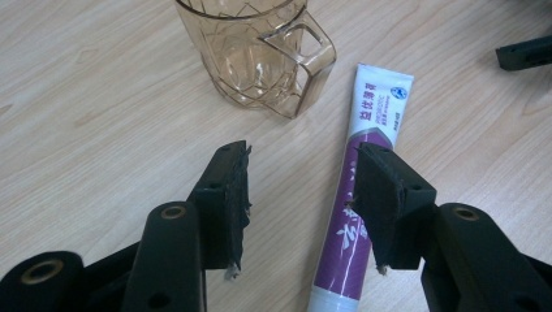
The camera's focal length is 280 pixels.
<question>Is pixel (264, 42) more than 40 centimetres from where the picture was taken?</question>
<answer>Nope</answer>
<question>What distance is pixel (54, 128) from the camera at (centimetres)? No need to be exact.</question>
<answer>Looks like 23 centimetres.</answer>
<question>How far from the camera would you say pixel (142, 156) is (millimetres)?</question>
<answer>Looks like 223 millimetres.</answer>
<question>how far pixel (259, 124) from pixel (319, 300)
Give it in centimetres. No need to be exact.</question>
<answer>Around 13 centimetres, point to point.</answer>
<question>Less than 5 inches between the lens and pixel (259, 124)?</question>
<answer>Nope</answer>
